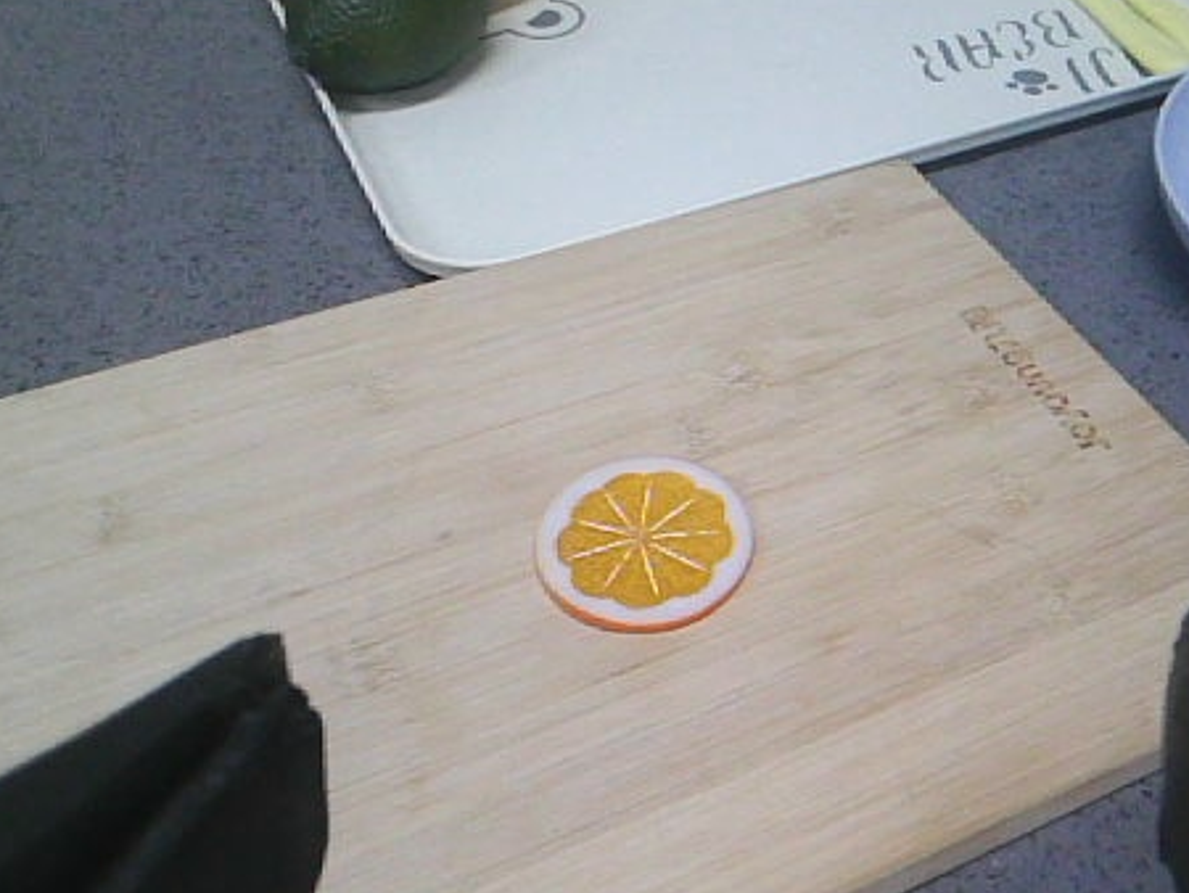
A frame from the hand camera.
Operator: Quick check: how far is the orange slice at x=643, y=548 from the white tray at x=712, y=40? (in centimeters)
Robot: Best guess: 29.6 cm.
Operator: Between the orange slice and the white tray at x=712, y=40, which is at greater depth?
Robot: The white tray, I'd say.
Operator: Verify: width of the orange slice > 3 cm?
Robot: Yes
